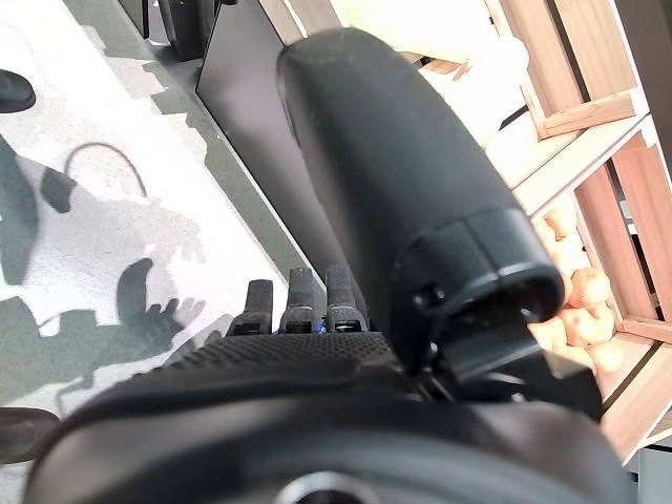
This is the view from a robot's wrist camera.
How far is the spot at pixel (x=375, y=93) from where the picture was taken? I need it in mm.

68mm

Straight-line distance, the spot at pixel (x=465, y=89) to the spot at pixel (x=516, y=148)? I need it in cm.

12.8cm

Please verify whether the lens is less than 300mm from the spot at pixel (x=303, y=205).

no

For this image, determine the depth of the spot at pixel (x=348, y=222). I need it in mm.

67mm

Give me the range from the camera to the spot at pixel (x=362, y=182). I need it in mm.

63mm

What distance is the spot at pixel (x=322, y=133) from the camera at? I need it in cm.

7.3cm

